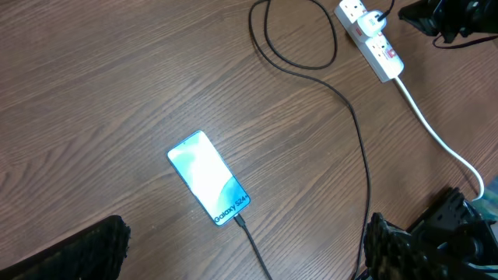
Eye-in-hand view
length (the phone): 0.16 meters
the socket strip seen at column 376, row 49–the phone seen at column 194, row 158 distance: 0.46 meters
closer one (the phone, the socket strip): the phone
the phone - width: 0.07 meters
